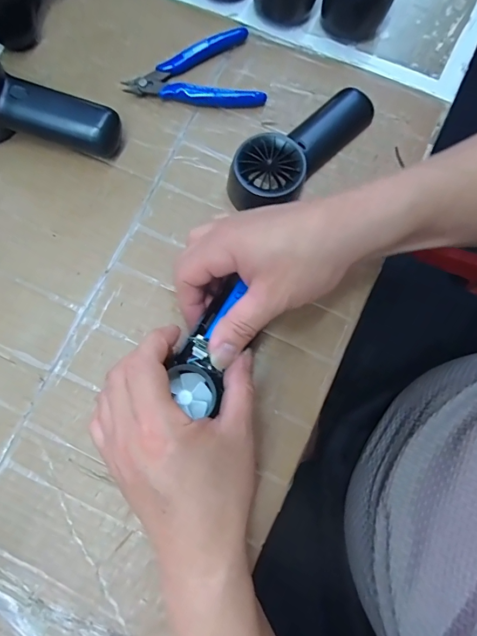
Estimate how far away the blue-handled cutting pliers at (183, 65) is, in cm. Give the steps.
Edges: (123, 81), (267, 98)
True size across the line of sight ≈ 13.0 cm
Size in pixels = sqrt((267 - 123)^2 + (98 - 81)^2) = 145 px
Focal length ≈ 380 px
Depth = focal length * true size / size in pixels = 380 * 13.0 / 145 = 34.1 cm
